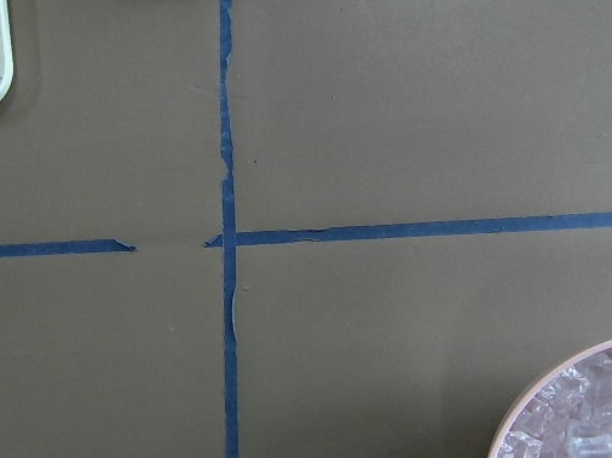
Measured from the camera, the spot at pixel (527, 432) is 0.319 m away.
Judging by eye, the spot at pixel (495, 85) is 0.395 m from the camera.
Looking through the camera, the spot at pixel (107, 422) is about 0.425 m away.
The distance between the camera and the spot at pixel (45, 343) comes out to 0.441 m.
The spot at pixel (15, 38) sits 0.472 m from the camera.
The distance between the camera and the spot at pixel (142, 133) comes out to 0.443 m.
The spot at pixel (45, 291) appears at a camera distance of 0.445 m.
In the real scene, the spot at pixel (527, 432) and the spot at pixel (15, 38) are separated by 0.484 m, point to point.
